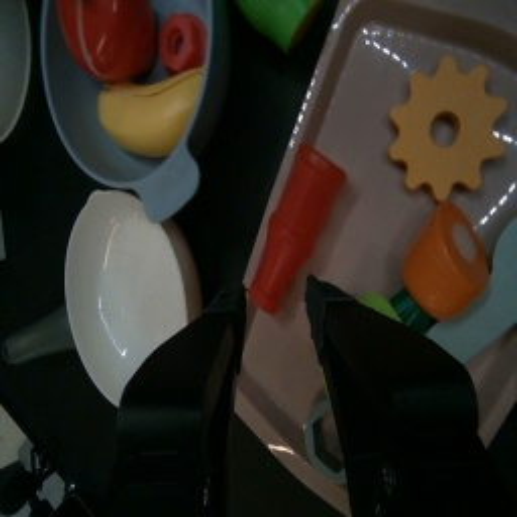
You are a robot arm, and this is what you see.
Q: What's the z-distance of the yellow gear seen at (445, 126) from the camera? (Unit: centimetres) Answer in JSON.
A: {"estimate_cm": 18.5}
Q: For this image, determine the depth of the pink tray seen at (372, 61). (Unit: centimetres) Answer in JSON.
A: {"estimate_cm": 19.5}
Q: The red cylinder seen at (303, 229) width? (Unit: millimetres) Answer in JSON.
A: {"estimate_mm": 30}
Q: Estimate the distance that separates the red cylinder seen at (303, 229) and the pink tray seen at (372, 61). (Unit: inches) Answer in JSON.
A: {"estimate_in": 3.5}
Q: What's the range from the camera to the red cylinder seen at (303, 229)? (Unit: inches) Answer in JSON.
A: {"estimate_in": 7.5}
